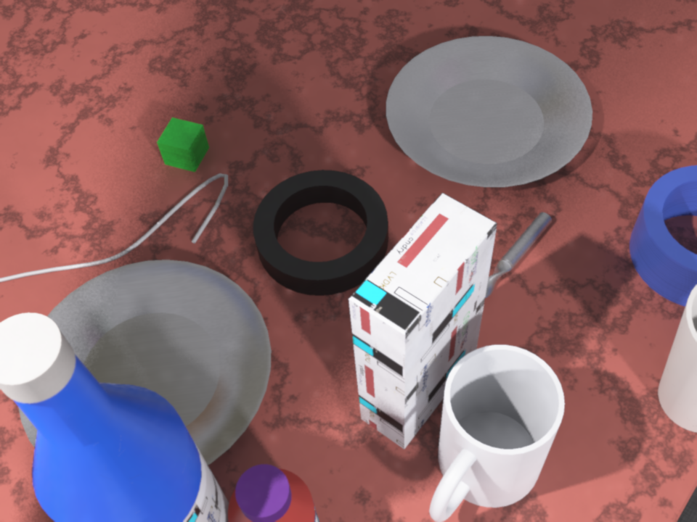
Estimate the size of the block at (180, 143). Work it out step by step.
Actual span ~ 4.4 cm
Opposite edges: (159, 138), (207, 150)
Apparent span = sqrt((207 - 159)**2 + (150 - 138)**2) = 49 px
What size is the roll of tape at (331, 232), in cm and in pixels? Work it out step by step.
Actual span ~ 10.8 cm
Opposite edges: (253, 232), (388, 232)
Apparent span = 388 - 253 = 135 px
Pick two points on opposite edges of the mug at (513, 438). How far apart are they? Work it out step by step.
Actual span ~ 6.9 cm
Opposite edges: (441, 429), (552, 443)
Apparent span = sqrt((552 - 441)**2 + (443 - 429)**2) = 112 px
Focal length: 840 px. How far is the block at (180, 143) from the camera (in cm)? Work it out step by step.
Distance from the camera = focal length * actual span / apparent span = 840 * 4.4 / 49 = 75.4 cm
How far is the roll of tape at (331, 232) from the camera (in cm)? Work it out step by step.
Distance from the camera = focal length * actual span / apparent span = 840 * 10.8 / 135 = 67.2 cm
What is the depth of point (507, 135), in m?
0.748
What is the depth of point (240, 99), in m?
0.795
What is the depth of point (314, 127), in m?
0.770
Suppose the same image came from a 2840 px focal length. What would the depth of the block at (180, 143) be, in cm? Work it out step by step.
Distance from the camera = focal length * actual span / apparent span = 2840 * 4.4 / 49 = 255.0 cm
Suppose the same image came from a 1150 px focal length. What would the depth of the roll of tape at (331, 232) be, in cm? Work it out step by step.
Distance from the camera = focal length * actual span / apparent span = 1150 * 10.8 / 135 = 92.0 cm
